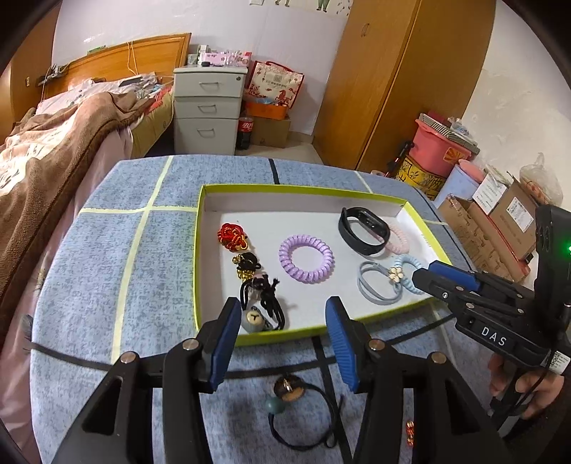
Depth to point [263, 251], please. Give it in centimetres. 21 centimetres
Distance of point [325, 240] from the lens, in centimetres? 23 centimetres
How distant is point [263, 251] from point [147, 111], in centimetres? 102 centimetres
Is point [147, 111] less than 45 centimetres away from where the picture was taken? no
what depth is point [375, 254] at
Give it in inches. 9 inches
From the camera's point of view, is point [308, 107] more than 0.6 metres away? yes
